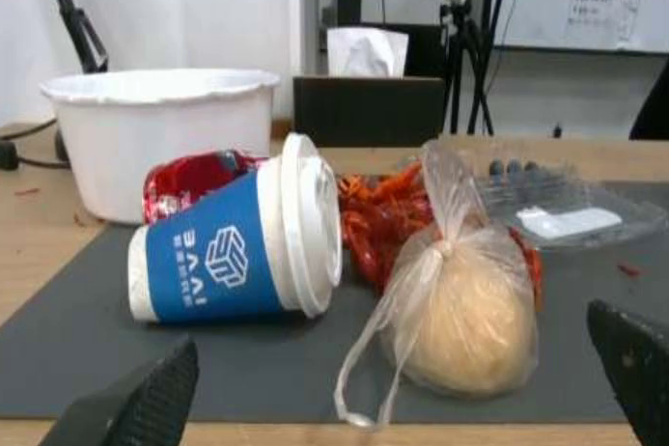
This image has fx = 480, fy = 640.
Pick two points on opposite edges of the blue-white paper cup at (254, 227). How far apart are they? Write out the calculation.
Physical size ≈ 13.2 cm
Edge pixels: (135, 233), (338, 223)
Apparent size = √((338 - 135)² + (233 - 223)²) = 203 px
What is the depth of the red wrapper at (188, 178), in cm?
34.5
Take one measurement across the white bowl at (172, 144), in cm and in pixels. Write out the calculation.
Physical size ≈ 18.2 cm
Edge pixels: (67, 151), (269, 139)
Apparent size = √((269 - 67)² + (151 - 139)²) = 202 px
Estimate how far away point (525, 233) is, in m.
0.424
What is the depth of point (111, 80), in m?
0.532
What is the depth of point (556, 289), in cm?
36.3
